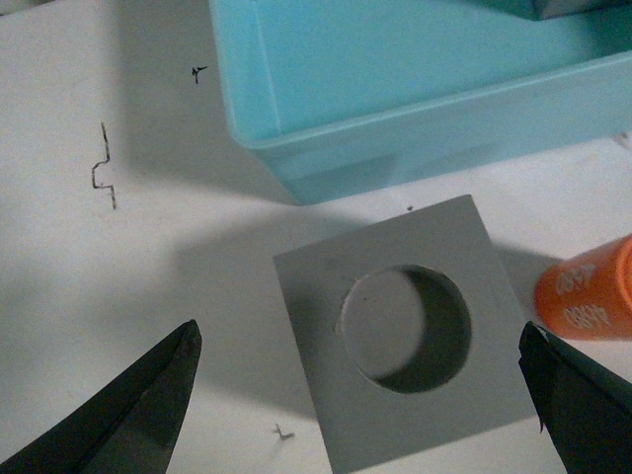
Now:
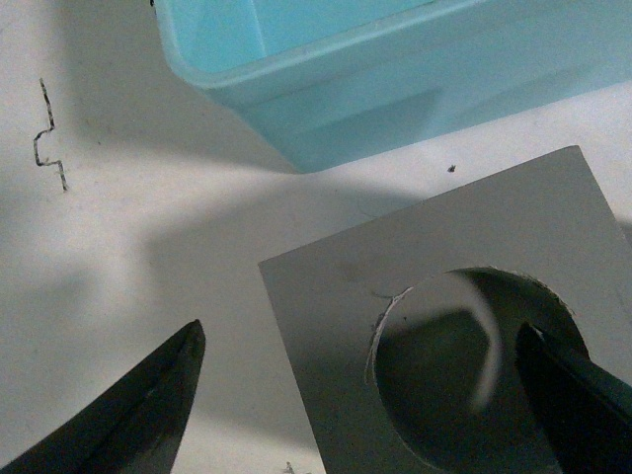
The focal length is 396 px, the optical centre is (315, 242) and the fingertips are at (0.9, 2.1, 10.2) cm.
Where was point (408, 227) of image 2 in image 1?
[368, 238]
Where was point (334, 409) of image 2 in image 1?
[315, 348]
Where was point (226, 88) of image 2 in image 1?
[263, 149]
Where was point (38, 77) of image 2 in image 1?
[99, 121]
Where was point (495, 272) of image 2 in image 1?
[419, 269]
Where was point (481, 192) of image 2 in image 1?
[412, 219]
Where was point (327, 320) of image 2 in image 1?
[313, 292]
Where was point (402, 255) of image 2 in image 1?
[363, 255]
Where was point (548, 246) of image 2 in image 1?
[451, 253]
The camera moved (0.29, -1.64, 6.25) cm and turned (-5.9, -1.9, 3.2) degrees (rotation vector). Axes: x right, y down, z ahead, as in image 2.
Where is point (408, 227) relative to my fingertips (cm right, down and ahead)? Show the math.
Match in image 1: (368, 238)
Lens distortion: small
Corrected for the turn = (368, 238) rotated by (5.9, 1.9, -3.2) degrees = (380, 194)
Disparity in y = 194 - 227 = -33 px
Pixels from centre = 194 - 242 = -48 px
Depth = (focal length * move down - pixels from centre * move ahead) / disparity = (396 * (-1.64) - (-48) * 6.25) / (-33) = (-649.44 - (-300)) / (-33) = -349.44 / (-33) = 10.6 cm
Right of the camera = (x - centre x) * depth / focal length = (408 - 315) * 10.6 / 396 = 2.5 cm
Down from the camera = (y - centre y) * depth / focal length = (227 - 242) * 10.6 / 396 = -0.4 cm
From the fingertips = (right, down, depth) - fingertips = (2.5, -0.4, 10.6) - (0.9, 2.1, 10.2) = (1.6, -2.5, 0.4) cm
Between the fingers? no
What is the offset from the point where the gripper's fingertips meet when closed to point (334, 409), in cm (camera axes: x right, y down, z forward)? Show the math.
Match in image 1: (315, 348)
Lens distortion: small
Corrected for the turn = (315, 348) rotated by (5.9, 1.9, -3.2) degrees = (333, 305)
Disparity in y = 305 - 409 = -104 px
Pixels from centre = 305 - 242 = 63 px
Depth = (focal length * move down - pixels from centre * move ahead) / disparity = (396 * (-1.64) - 63 * 6.25) / (-104) = (-649.44 - 393.75) / (-104) = -1043.19 / (-104) = 10.0 cm
Right of the camera = (x - centre x) * depth / focal length = (334 - 315) * 10.0 / 396 = 0.5 cm
Down from the camera = (y - centre y) * depth / focal length = (409 - 242) * 10.0 / 396 = 4.2 cm
From the fingertips = (right, down, depth) - fingertips = (0.5, 4.2, 10.0) - (0.9, 2.1, 10.2) = (-0.4, 2.1, -0.2) cm
Between the fingers? maybe
